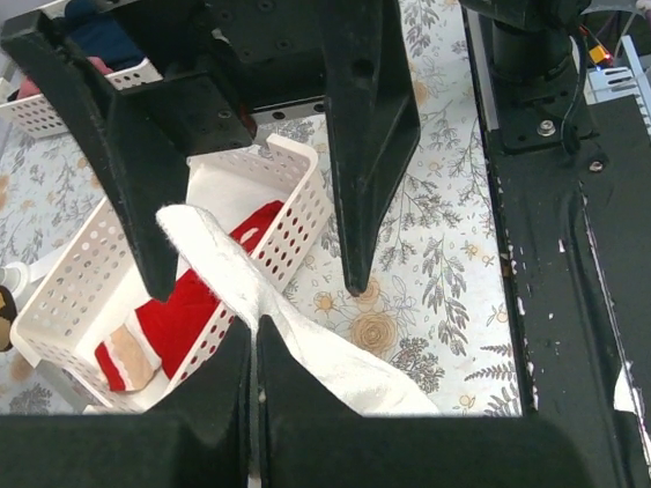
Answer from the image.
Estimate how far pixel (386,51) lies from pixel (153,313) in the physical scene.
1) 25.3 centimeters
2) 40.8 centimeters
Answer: 2)
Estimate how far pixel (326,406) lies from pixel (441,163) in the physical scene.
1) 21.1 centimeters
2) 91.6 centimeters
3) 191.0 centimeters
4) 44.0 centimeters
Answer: 4)
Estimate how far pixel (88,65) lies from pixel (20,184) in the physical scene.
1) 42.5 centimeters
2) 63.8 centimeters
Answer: 2)
